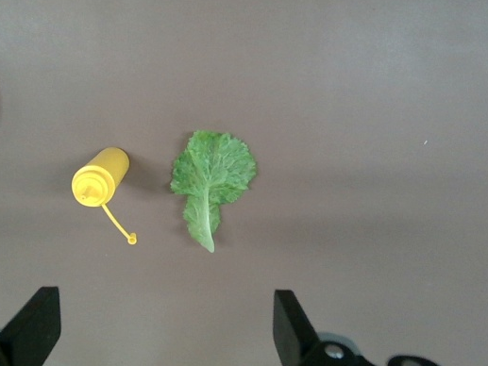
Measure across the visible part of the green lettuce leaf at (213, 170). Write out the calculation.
Physical span ≈ 14.2 cm
Endpoints: (185, 221), (232, 136)
Span in the image = √((232 − 185)² + (221 − 136)²) = 97 px
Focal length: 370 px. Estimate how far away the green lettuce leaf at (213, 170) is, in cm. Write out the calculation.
Distance from the camera = focal length × physical span ÷ span in the image = 370 × 14.2 ÷ 97 = 54.2 cm
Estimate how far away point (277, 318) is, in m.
0.142
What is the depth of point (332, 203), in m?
0.556
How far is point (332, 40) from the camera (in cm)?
50.5
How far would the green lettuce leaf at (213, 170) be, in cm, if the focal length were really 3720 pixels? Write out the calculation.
Distance from the camera = focal length × physical span ÷ span in the image = 3720 × 14.2 ÷ 97 = 544.6 cm
